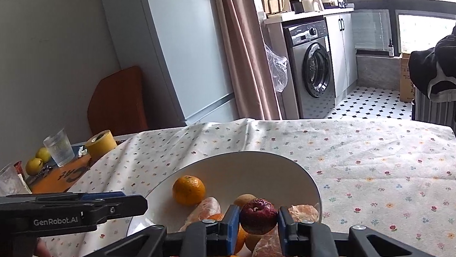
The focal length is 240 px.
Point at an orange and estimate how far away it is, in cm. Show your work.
Position in the image: (187, 188)
Endpoints: (172, 190), (205, 190)
Size in pixels = 205 - 172 = 33 px
Physical size ≈ 4.1 cm
Distance from the camera = focal length * physical size / size in pixels = 240 * 4.1 / 33 = 29.8 cm
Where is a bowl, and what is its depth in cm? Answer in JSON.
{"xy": [272, 176], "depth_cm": 28.0}
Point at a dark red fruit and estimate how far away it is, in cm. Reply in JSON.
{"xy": [257, 217], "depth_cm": 12.4}
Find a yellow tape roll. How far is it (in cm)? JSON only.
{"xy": [101, 143], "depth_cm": 49.8}
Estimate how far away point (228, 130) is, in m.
0.472
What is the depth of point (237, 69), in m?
1.188
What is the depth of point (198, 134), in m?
0.462
